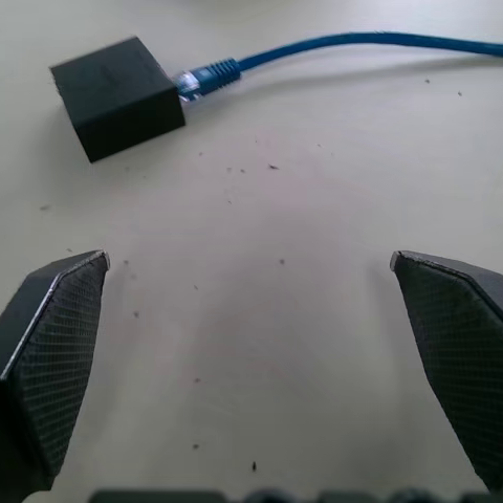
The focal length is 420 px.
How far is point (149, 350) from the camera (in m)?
0.11
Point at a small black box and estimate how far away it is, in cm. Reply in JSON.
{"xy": [121, 100], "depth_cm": 15.1}
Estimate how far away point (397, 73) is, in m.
0.16
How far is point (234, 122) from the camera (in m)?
0.16
